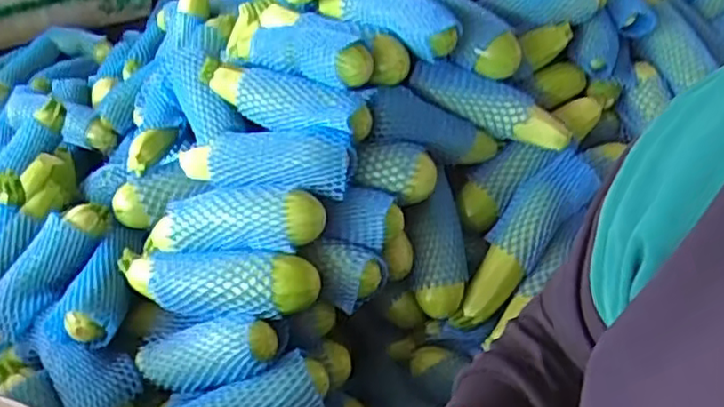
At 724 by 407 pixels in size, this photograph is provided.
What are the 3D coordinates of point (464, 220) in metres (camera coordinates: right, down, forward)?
(0.134, 0.023, 0.903)

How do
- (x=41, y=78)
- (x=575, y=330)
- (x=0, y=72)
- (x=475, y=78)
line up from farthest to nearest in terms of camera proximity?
(x=0, y=72) → (x=41, y=78) → (x=475, y=78) → (x=575, y=330)

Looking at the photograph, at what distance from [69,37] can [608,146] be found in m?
1.170

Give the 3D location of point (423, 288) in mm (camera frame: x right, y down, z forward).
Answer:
(75, 103, 839)

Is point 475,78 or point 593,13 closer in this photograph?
point 475,78

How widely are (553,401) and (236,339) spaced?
1.363 ft

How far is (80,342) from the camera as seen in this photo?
0.775m

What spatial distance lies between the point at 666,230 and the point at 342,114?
54.2cm

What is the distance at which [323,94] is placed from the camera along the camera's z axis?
2.644 ft

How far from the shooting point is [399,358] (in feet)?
2.917

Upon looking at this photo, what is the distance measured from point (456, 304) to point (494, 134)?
229 millimetres

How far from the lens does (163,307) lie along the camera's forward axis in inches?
31.01

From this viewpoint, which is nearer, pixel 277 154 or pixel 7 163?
pixel 277 154

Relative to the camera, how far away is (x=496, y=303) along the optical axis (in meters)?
0.865

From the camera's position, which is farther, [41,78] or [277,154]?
[41,78]

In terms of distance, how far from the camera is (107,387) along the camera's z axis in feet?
2.501

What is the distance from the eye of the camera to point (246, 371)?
0.719 m

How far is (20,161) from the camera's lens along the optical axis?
102.6 cm

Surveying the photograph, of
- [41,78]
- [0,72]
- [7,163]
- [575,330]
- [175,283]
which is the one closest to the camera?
[575,330]

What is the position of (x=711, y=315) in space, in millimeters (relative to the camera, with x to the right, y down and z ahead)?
(124, 40, 247)

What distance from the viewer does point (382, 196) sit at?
81.5 centimetres

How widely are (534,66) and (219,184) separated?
477 millimetres

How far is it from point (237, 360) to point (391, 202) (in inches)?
9.80
